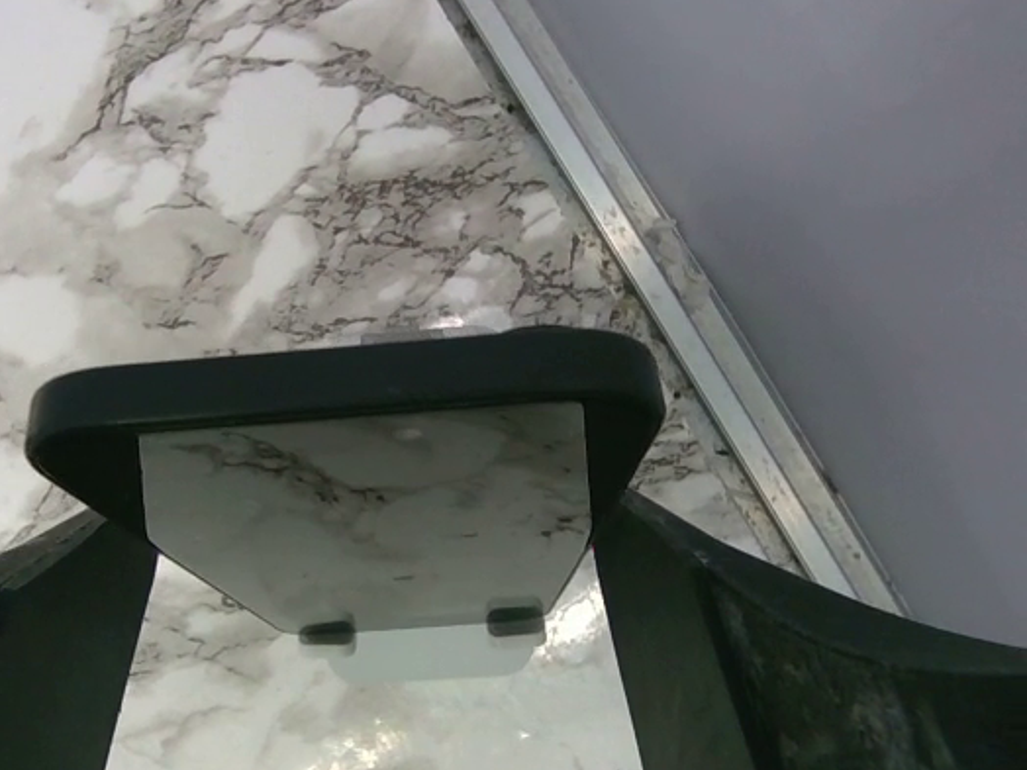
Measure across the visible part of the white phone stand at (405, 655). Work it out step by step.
Real span ~ 6.8 cm
Endpoints: (328, 660), (536, 647)
Span in pixels = sqrt((536 - 328)**2 + (660 - 647)**2) = 208 px
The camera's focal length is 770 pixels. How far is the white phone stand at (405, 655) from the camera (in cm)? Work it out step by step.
Depth = focal length * real span / span in pixels = 770 * 6.8 / 208 = 25.2 cm
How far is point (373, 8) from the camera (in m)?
0.251
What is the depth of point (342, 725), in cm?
25.3
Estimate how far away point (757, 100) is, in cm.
19.5
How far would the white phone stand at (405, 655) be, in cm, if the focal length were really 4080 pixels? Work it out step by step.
Depth = focal length * real span / span in pixels = 4080 * 6.8 / 208 = 133.4 cm
